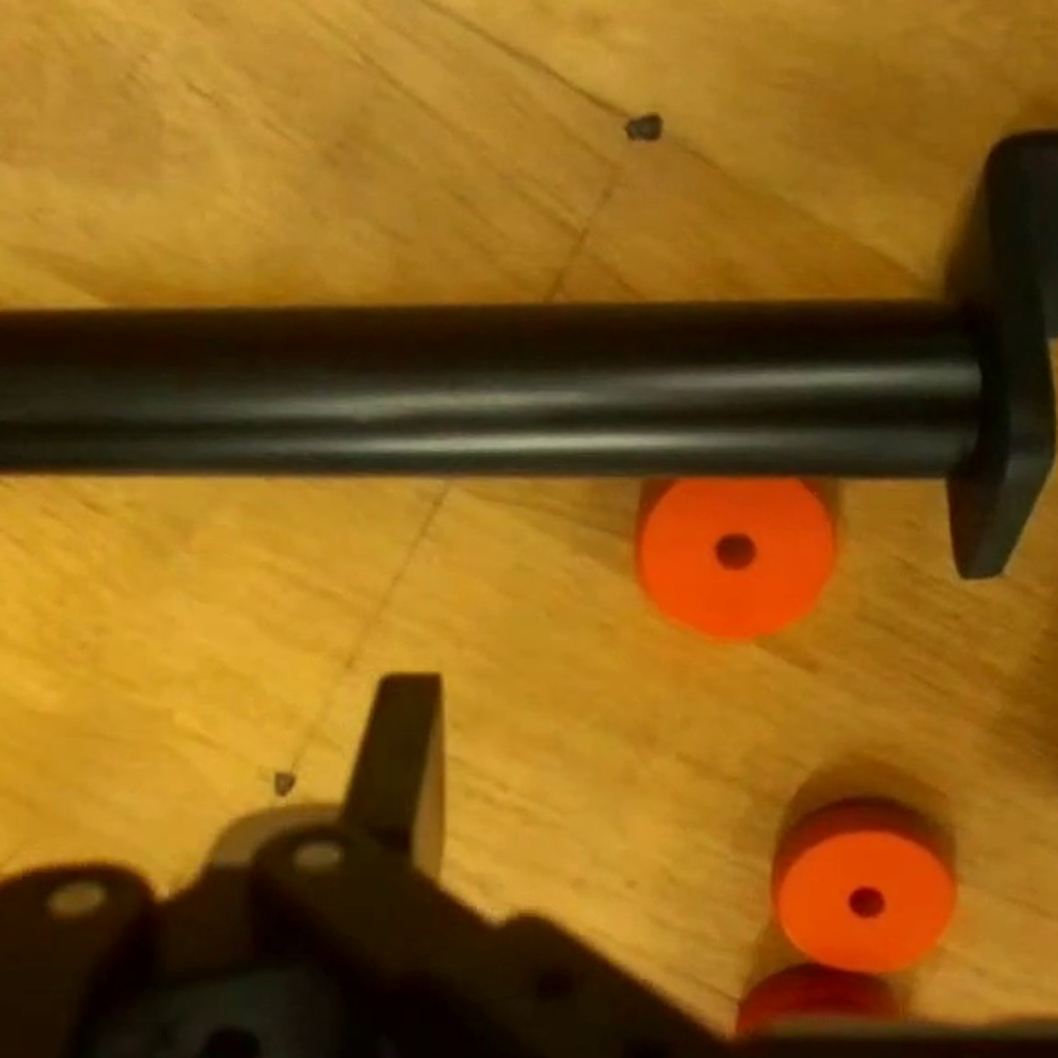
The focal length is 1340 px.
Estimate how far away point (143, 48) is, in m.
0.232
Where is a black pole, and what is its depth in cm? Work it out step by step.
Location: (611, 389)
Opposite edges: (180, 312), (180, 472)
Size in pixels = 472 - 312 = 160 px
True size ≈ 2.6 cm
Distance = focal length * true size / size in pixels = 1340 * 2.6 / 160 = 21.8 cm
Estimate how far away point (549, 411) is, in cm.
21.1
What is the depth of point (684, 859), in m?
0.286
